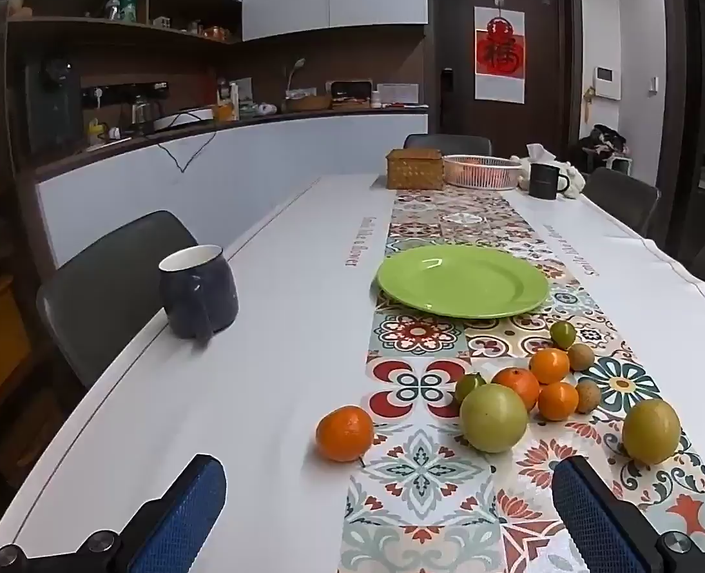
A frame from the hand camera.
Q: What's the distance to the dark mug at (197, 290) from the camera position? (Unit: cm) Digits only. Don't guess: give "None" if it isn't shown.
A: 38.9
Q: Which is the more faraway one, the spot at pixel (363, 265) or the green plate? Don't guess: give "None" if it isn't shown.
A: spot at pixel (363, 265)
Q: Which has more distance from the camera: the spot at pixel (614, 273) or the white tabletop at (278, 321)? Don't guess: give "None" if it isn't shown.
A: spot at pixel (614, 273)
